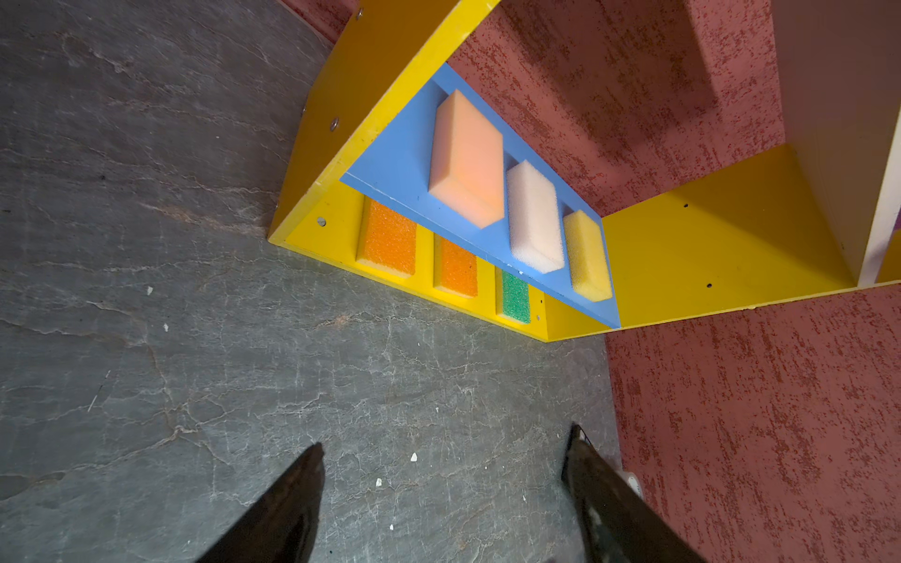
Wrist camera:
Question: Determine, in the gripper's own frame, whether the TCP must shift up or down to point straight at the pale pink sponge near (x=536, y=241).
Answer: Down

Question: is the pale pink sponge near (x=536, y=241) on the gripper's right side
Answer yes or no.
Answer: Yes

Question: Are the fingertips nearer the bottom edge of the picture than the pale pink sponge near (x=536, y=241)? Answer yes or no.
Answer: Yes

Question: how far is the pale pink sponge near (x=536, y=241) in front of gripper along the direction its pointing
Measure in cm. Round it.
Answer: Roughly 26 centimeters

